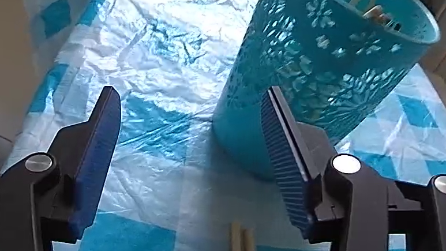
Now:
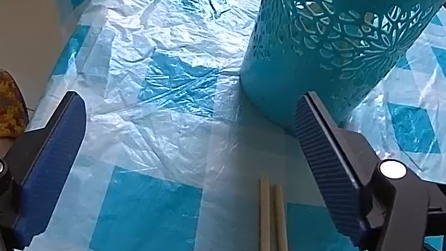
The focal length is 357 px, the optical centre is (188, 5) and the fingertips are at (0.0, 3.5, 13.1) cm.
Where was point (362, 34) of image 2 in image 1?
[336, 93]
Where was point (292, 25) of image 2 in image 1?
[269, 81]
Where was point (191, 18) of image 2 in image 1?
[166, 62]
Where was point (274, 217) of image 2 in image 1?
out of view
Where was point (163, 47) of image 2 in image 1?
[138, 90]
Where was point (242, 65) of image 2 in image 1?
[215, 111]
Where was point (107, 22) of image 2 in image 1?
[85, 62]
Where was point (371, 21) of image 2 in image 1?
[346, 82]
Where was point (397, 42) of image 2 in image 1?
[368, 100]
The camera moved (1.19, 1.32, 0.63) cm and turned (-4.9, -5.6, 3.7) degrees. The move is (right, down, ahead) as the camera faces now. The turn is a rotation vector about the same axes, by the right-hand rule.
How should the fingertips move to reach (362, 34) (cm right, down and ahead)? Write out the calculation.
In image 1: (336, 93)
Lens distortion: too large to triangulate
Depth ≈ 17.9 cm
Right of the camera ≈ 9.6 cm
Down from the camera ≈ 1.6 cm
Offset = (right, down, depth) - fingertips = (9.6, 1.6, 17.9) - (0.0, 3.5, 13.1) = (9.6, -1.9, 4.8) cm
Would the fingertips close on that exact spot? no
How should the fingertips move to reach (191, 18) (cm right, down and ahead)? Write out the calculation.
In image 1: (166, 62)
Lens distortion: small
Corrected for the turn = (166, 62) rotated by (4.9, 5.6, -3.7) degrees = (204, 31)
Parallax in x = 204 - 191 = 13 px
Pixels from centre = 204 - 188 = 16 px
Depth = (focal length * move right - pixels from centre * move ahead) / parallax = (357 * 1.19 - 16 * 0.63) / 13 = (424.83 - 10.08) / 13 = 414.75 / 13 = 31.9 cm
Right of the camera = (x - centre x) * depth / focal length = (191 - 188) * 31.9 / 357 = 0.3 cm
Down from the camera = (y - centre y) * depth / focal length = (18 - 5) * 31.9 / 357 = 1.2 cm
Offset = (right, down, depth) - fingertips = (0.3, 1.2, 31.9) - (0.0, 3.5, 13.1) = (0.3, -2.3, 18.8) cm
Would the fingertips close on that exact spot? no
